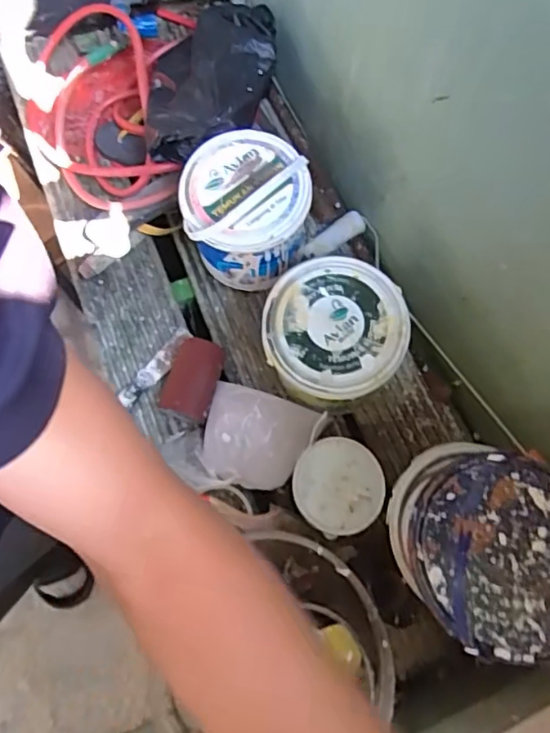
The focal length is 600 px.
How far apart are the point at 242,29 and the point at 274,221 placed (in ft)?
1.12

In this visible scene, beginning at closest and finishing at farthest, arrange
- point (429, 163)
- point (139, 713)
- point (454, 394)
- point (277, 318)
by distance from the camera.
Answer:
point (429, 163) < point (277, 318) < point (454, 394) < point (139, 713)

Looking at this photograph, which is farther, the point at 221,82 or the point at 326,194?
the point at 326,194

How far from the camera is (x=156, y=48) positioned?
1.01 meters

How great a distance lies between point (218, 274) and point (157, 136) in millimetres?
243

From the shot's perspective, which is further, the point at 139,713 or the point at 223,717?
the point at 139,713

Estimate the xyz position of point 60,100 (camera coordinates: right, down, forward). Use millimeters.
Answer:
(-373, -469, 962)

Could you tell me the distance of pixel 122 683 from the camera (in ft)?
4.42

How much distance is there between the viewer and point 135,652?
4.477 ft

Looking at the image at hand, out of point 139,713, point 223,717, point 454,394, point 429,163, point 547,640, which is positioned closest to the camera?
point 223,717

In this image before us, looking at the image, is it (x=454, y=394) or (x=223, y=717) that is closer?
(x=223, y=717)

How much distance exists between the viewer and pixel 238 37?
836mm

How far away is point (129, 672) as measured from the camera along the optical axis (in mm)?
1355

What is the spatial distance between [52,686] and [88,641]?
0.10m

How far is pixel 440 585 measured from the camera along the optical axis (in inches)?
21.35

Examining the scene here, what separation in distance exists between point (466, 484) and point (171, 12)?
3.145 feet

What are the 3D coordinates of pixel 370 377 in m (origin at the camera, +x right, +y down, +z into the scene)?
(0.113, 0.002, 0.740)

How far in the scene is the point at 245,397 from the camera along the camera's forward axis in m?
0.87

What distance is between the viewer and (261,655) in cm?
30.9

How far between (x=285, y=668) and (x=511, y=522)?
0.992ft

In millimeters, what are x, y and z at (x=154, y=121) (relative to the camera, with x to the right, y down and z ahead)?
(-180, -371, 836)

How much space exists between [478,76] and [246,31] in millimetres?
459

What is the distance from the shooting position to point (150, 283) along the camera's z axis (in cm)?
95.9
